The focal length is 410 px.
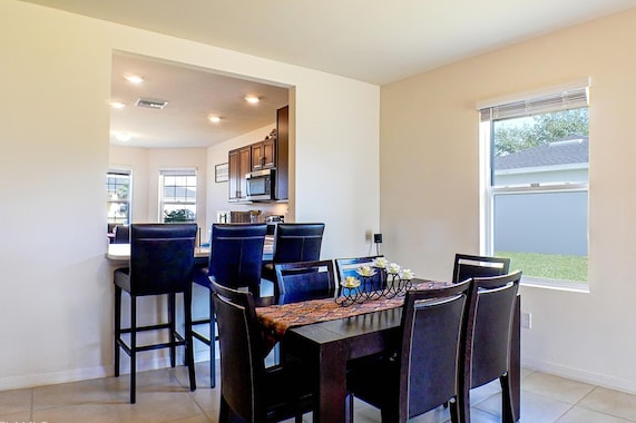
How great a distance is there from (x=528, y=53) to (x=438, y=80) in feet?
2.79

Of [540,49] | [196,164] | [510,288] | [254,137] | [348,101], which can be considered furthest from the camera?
[196,164]

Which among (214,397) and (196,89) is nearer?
(214,397)

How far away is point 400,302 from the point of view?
226 cm

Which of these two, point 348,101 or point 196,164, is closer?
point 348,101

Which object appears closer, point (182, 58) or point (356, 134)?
point (182, 58)

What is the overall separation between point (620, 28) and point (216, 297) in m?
3.13

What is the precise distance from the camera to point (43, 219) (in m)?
2.82

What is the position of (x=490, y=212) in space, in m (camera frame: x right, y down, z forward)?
(1.50, 0.00, 3.56)

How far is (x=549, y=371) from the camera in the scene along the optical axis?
305 centimetres

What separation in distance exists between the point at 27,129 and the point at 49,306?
46.9 inches

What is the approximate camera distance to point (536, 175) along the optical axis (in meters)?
3.28

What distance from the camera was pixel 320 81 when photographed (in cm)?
405

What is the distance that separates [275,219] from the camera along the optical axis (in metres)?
5.71

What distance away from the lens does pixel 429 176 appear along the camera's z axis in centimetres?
396

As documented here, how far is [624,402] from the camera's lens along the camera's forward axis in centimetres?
255

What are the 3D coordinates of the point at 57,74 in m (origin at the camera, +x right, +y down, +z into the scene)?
(-1.78, -0.94, 2.85)

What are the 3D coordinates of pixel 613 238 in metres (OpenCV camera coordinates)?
(2.03, 0.19, 2.79)

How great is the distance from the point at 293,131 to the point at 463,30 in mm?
1701

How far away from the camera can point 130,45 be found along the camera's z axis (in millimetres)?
3084

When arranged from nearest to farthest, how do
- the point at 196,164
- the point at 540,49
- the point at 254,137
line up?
the point at 540,49
the point at 254,137
the point at 196,164

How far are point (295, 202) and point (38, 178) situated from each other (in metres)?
2.00

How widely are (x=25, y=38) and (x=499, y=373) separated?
3540mm
